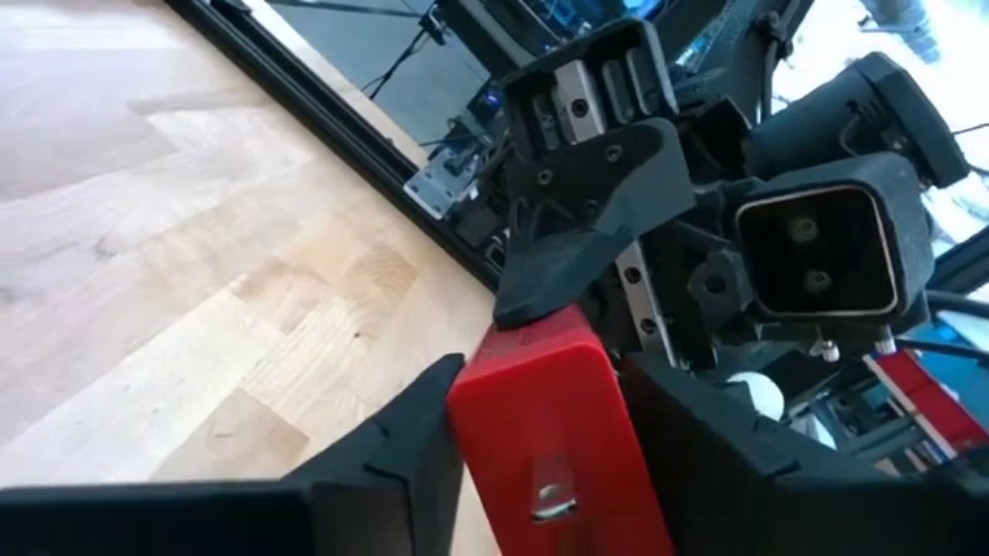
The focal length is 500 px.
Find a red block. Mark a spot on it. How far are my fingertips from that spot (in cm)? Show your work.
Where the fingertips would meet: at (544, 370), depth ≈ 11.0 cm
Red block: at (540, 440), depth ≈ 8.1 cm
Ahead = object depth - fingertip depth = 8.1 - 11.0 = -2.9 cm
Right of the fingertips ≈ -0.3 cm
Down from the fingertips ≈ 0.7 cm
Distance = √(ahead² + right² + down²) = √((-2.9)² + (-0.3)² + 0.7²) = 3.0 cm
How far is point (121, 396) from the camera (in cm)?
22.2
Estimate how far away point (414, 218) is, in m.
0.52
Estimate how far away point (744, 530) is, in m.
0.06
